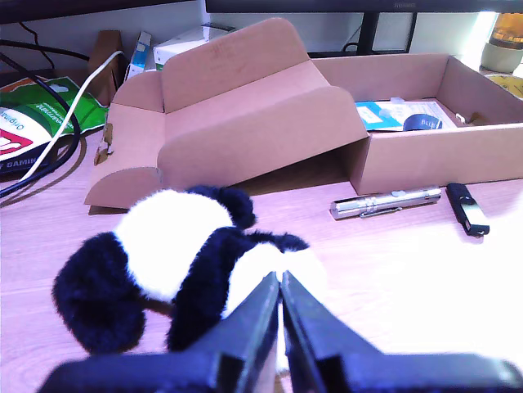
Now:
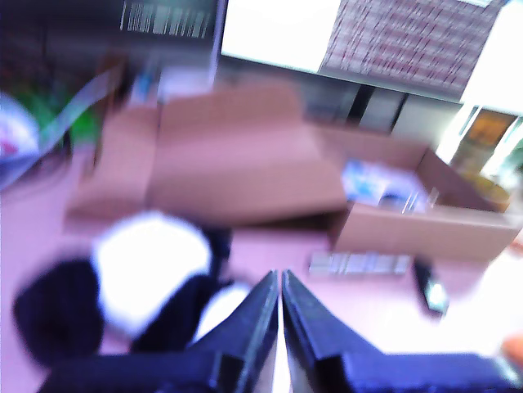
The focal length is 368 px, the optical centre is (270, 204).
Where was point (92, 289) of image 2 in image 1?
[120, 264]
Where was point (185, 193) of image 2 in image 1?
[196, 155]
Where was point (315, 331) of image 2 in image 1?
on the gripper
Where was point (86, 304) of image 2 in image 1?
[118, 277]
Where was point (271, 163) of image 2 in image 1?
[277, 106]
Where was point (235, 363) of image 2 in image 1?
on the gripper
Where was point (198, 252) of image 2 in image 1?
[217, 211]
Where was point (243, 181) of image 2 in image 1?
[252, 131]
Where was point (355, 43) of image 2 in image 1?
out of view
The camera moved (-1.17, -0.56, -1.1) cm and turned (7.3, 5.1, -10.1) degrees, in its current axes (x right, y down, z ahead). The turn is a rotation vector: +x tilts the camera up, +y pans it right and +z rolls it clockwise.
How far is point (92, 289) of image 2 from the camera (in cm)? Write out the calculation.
In image 1: (120, 264)
Lens distortion: small
With the camera's turn undone = (120, 264) rotated by (-7.3, -5.1, 10.1) degrees = (63, 284)
Parallax in x = 63 - 92 = -29 px
Pixels from centre = 63 - 270 = -207 px
Depth = (focal length · move right - pixels from centre · move ahead) / parallax = (368 · (-1.17) - (-207) · (-1.1)) / (-29) = (-430.56 - 227.7) / (-29) = -658.26 / (-29) = 22.7 cm
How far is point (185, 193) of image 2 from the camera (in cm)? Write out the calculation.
In image 1: (196, 155)
Lens distortion: small
With the camera's turn undone = (196, 155) rotated by (-7.3, -5.1, 10.1) degrees = (168, 186)
Parallax in x = 168 - 185 = -17 px
Pixels from centre = 168 - 270 = -102 px
Depth = (focal length · move right - pixels from centre · move ahead) / parallax = (368 · (-1.17) - (-102) · (-1.1)) / (-17) = (-430.56 - 112.2) / (-17) = -542.76 / (-17) = 31.9 cm
